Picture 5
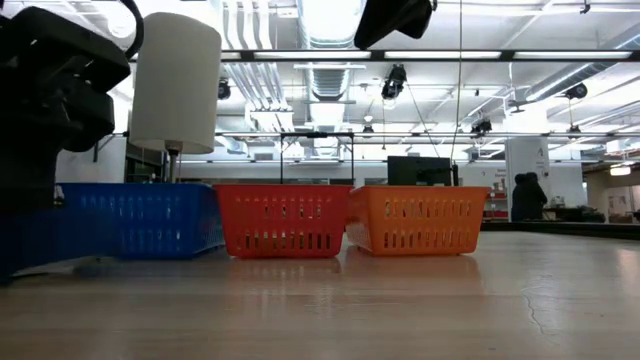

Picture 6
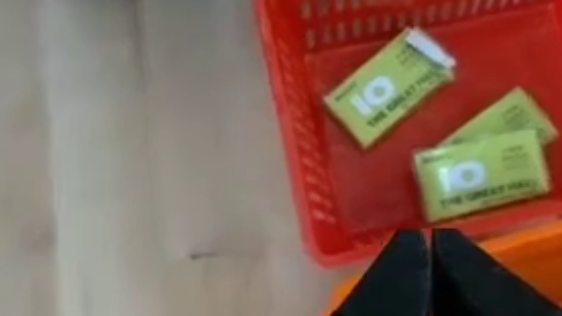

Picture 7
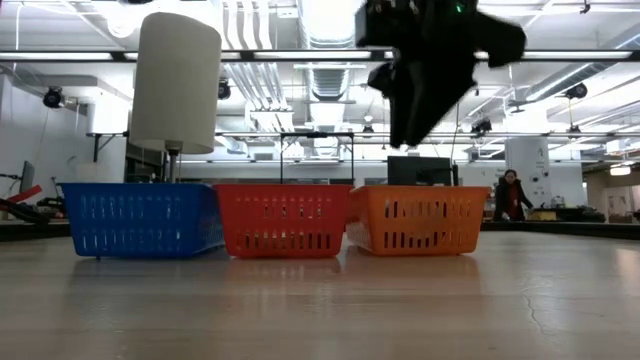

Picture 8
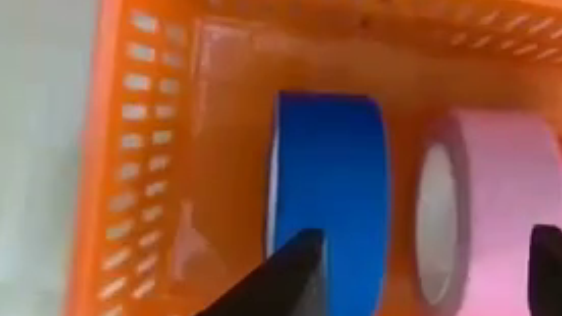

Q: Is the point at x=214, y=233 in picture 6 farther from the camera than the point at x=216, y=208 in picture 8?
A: Yes.
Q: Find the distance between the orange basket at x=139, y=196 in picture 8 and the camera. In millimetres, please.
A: 169 millimetres.
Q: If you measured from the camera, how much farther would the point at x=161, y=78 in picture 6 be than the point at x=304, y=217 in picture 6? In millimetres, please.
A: 78 millimetres.
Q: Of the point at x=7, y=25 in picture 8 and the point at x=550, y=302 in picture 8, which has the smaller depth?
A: The point at x=550, y=302 in picture 8.
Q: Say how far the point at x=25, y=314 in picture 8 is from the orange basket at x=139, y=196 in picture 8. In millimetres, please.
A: 66 millimetres.
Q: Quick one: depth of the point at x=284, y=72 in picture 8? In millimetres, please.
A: 200 millimetres.
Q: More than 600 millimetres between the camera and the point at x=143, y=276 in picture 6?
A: No.
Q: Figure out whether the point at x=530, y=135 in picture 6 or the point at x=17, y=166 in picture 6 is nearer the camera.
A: The point at x=530, y=135 in picture 6.
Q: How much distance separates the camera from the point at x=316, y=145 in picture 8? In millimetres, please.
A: 147 millimetres.
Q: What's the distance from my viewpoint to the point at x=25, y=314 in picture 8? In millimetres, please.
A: 207 millimetres.
